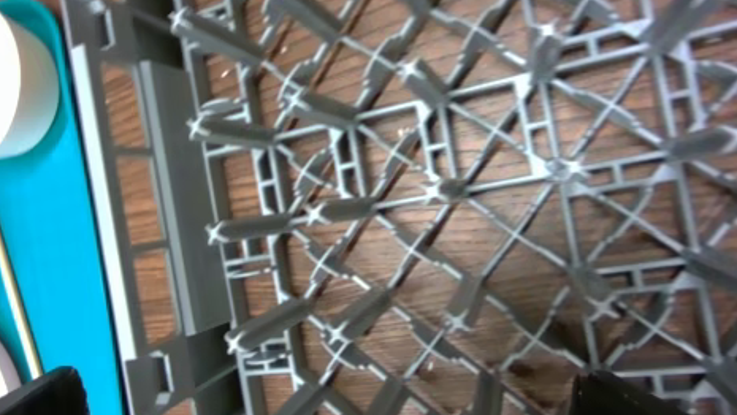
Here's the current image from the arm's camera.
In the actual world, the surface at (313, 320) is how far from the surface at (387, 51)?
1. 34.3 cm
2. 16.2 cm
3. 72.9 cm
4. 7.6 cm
2. 16.2 cm
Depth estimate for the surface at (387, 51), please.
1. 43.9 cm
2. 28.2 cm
2. 28.2 cm
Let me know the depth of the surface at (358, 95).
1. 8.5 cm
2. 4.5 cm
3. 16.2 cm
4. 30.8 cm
4. 30.8 cm
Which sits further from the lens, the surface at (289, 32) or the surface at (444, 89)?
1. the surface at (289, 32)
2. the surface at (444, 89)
1. the surface at (289, 32)
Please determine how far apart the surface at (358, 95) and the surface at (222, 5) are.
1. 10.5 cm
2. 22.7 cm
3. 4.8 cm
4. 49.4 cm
1. 10.5 cm
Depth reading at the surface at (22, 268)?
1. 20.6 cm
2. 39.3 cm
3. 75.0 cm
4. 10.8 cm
2. 39.3 cm
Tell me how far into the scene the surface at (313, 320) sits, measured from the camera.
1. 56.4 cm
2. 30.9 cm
2. 30.9 cm
